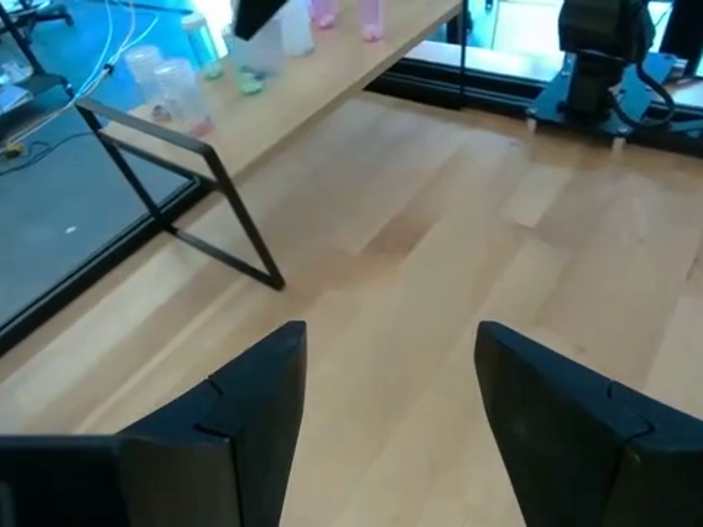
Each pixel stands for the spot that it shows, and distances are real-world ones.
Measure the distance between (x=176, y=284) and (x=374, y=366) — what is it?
0.246 metres

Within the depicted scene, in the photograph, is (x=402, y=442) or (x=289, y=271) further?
(x=289, y=271)

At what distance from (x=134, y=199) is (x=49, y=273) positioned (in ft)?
1.605

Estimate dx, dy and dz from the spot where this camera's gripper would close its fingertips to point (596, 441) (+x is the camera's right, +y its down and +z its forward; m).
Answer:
(0.022, 0.003, -0.049)

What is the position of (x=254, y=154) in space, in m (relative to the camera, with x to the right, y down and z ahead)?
(-0.083, -0.093, 0.402)

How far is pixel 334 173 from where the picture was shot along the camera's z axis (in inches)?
24.16

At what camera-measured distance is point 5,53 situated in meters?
3.451

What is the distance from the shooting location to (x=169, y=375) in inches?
17.17

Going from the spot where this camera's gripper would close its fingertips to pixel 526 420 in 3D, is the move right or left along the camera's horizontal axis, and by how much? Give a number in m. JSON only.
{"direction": "right", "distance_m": 0.020}

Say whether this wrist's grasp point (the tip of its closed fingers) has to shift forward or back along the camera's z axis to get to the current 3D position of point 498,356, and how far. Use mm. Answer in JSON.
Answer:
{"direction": "back", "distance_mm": 21}

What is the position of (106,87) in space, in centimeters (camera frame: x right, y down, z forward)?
(-161.2, -115.9, 308.3)

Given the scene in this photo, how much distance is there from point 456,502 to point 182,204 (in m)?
0.465

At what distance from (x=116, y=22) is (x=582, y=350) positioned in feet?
14.998

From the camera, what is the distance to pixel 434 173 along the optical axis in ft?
1.912

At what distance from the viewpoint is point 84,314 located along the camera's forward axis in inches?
19.93

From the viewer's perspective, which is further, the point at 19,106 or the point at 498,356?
the point at 19,106

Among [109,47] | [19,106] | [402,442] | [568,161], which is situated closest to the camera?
[402,442]

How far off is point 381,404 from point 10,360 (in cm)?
38.4

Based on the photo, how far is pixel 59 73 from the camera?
3.241 meters

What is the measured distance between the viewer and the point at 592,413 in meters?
0.063

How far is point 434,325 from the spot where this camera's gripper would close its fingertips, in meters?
0.331

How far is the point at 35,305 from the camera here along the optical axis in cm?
50.7

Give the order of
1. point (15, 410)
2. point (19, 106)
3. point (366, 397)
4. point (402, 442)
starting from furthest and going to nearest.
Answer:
point (19, 106)
point (15, 410)
point (366, 397)
point (402, 442)

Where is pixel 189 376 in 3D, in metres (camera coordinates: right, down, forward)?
(-0.149, 0.104, 0.432)

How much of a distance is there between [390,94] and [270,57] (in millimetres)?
251

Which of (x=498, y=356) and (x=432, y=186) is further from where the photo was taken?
(x=432, y=186)

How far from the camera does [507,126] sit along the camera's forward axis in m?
0.628
